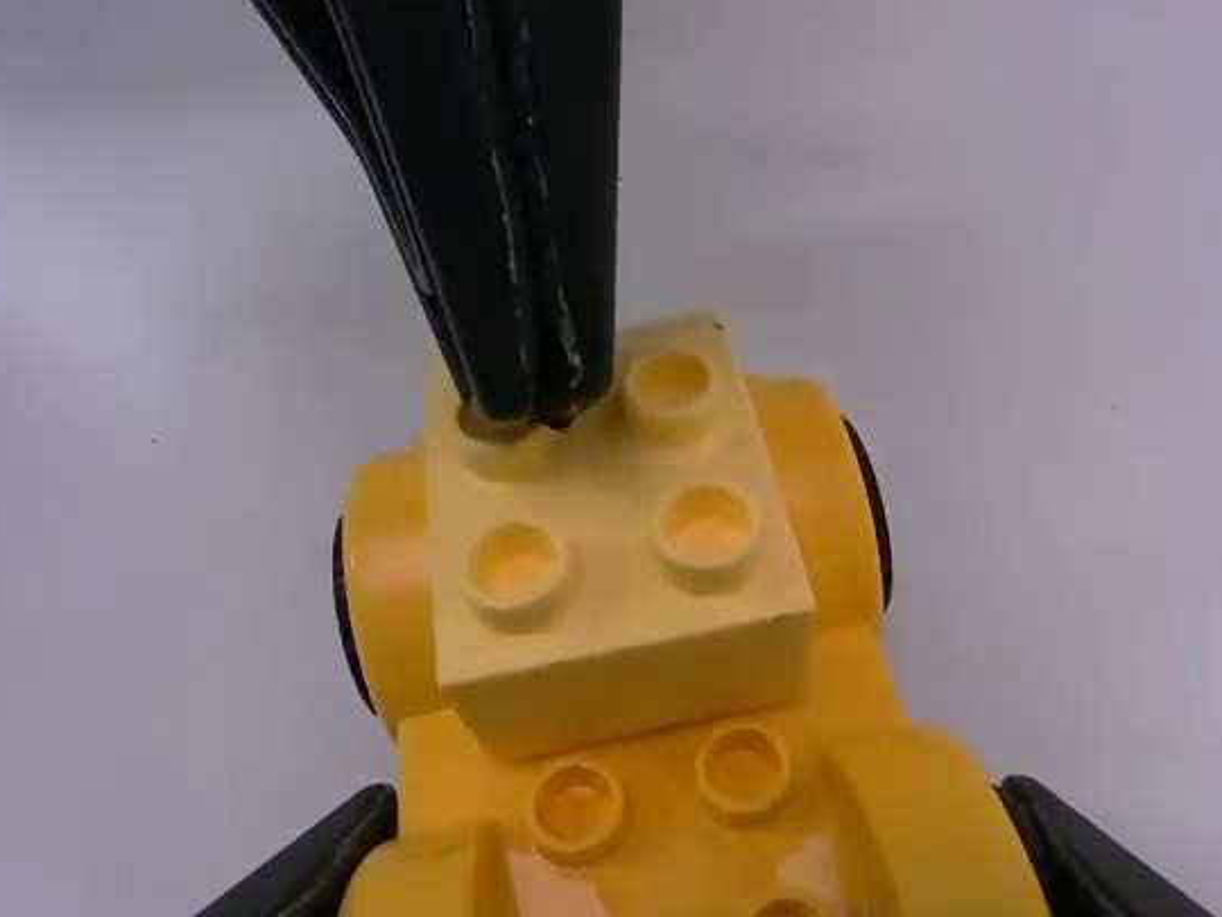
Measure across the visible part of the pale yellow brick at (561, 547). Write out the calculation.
Real span ~ 3.3 cm
Endpoints: (431, 577), (785, 498)
Span in pixels = sqrt((785 - 431)**2 + (577 - 498)**2) = 363 px
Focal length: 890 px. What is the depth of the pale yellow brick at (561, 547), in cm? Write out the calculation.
Depth = focal length * real span / span in pixels = 890 * 3.3 / 363 = 8.1 cm
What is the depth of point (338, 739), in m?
0.110
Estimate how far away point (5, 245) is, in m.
0.174
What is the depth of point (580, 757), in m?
0.089
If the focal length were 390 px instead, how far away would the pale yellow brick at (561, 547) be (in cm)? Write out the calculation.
Depth = focal length * real span / span in pixels = 390 * 3.3 / 363 = 3.5 cm
